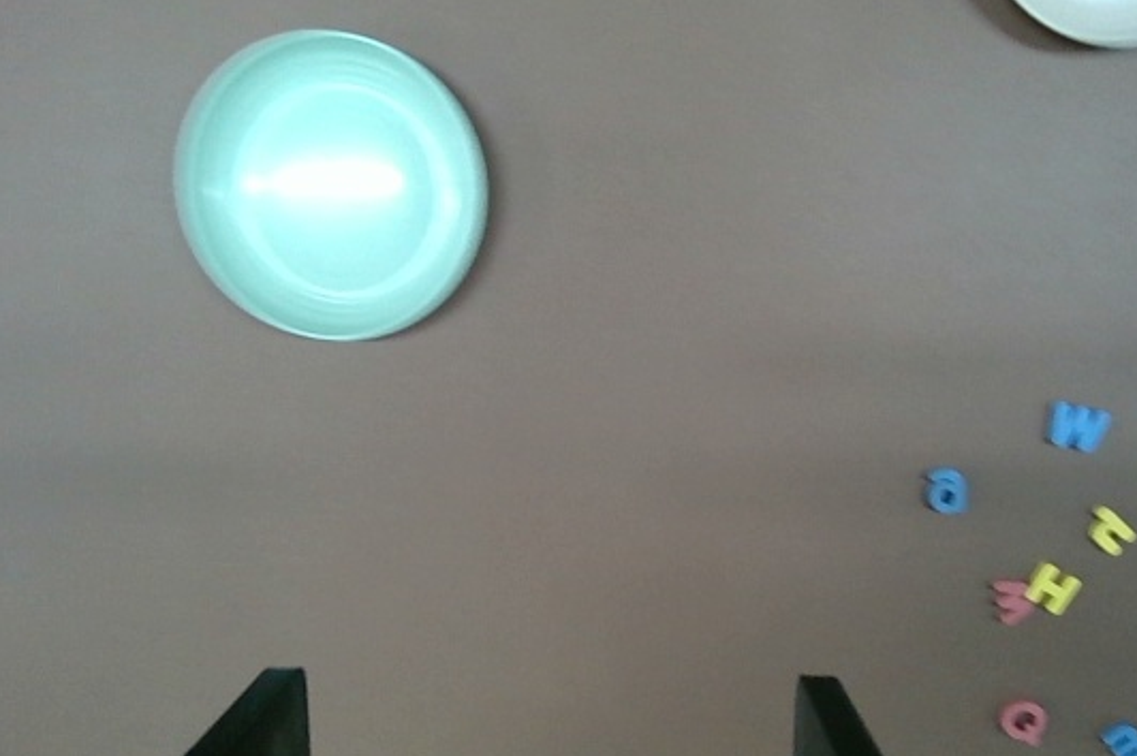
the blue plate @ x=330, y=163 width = 8.1 inches
